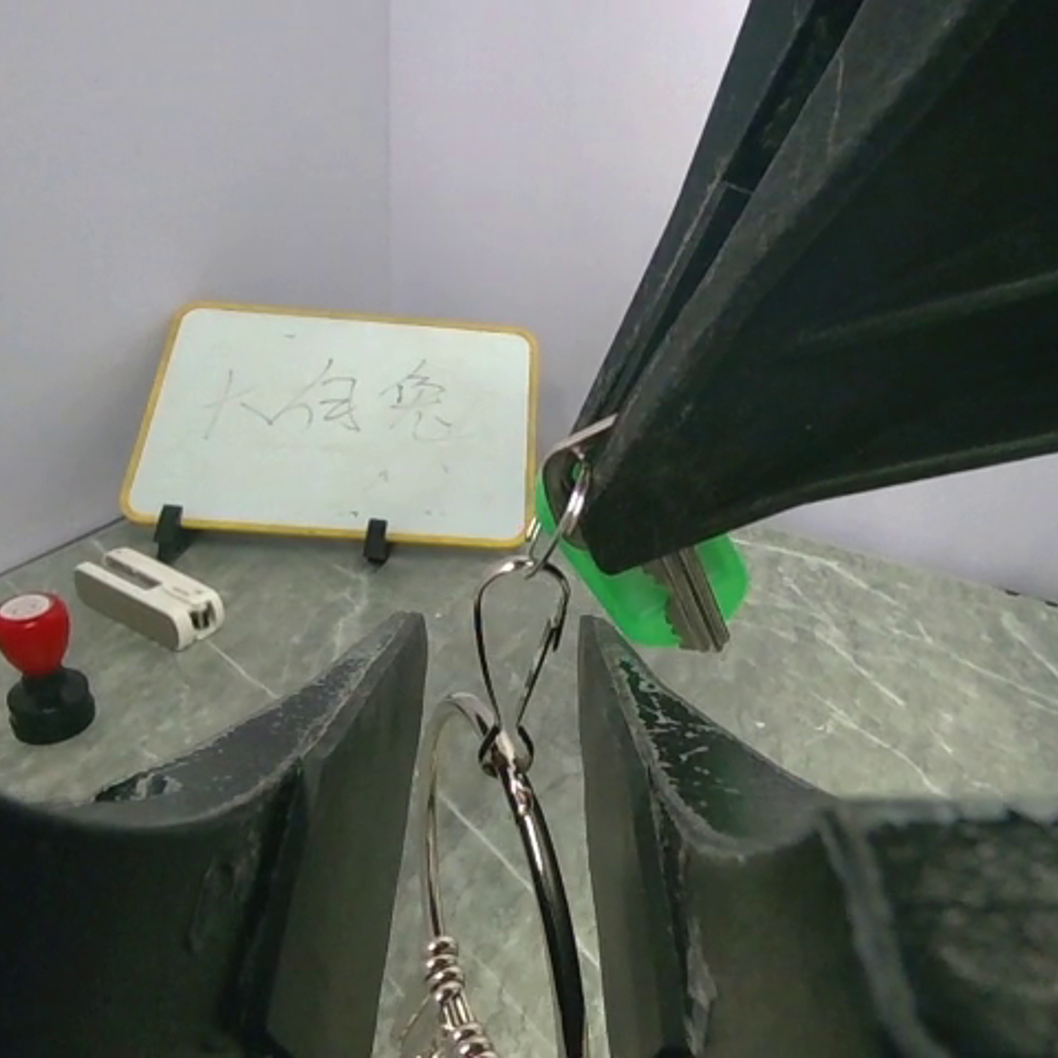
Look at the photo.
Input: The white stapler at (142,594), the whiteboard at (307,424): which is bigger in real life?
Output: whiteboard
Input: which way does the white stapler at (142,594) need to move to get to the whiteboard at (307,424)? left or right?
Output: right
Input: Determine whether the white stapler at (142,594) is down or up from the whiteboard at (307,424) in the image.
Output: down
